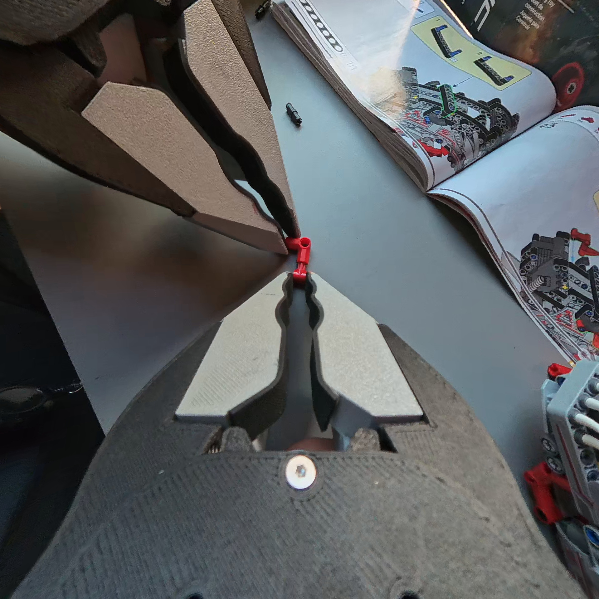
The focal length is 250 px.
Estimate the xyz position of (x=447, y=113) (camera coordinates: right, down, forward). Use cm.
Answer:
(10.0, -12.6, 17.0)

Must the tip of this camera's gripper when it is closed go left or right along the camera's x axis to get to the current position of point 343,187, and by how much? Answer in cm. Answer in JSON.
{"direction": "right", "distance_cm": 3.1}

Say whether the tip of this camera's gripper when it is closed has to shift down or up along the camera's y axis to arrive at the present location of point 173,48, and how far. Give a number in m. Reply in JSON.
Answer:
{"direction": "up", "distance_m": 0.074}

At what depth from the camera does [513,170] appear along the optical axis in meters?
0.159

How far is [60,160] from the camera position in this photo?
0.073 m

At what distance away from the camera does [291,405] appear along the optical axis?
0.137 m

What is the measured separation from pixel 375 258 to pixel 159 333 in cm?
13.7

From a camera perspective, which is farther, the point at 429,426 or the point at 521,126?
the point at 521,126

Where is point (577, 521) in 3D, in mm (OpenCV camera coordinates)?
(125, 100, 113)

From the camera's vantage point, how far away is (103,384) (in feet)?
0.444

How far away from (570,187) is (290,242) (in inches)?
7.17

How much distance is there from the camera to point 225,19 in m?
0.093

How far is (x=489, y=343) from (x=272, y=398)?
0.477 ft

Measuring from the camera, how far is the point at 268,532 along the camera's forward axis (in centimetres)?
4.2

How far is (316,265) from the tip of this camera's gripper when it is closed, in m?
0.014

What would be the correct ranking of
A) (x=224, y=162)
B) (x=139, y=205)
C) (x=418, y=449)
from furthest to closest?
(x=139, y=205)
(x=224, y=162)
(x=418, y=449)

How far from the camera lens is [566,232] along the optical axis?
162 millimetres

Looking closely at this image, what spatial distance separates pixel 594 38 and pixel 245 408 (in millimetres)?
290

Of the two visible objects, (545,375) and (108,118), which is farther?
(545,375)

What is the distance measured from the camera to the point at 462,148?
6.57 inches

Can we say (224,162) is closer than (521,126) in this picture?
Yes

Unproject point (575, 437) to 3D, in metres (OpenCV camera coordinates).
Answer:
(0.111, 0.056, 0.102)

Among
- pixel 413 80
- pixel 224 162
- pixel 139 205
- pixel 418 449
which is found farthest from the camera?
pixel 413 80

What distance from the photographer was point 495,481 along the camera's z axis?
0.052 m

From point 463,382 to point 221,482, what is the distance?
146 mm

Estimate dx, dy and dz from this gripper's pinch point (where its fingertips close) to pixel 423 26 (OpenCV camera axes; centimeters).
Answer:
(10.1, -20.7, 5.0)

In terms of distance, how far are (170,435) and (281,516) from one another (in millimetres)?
32
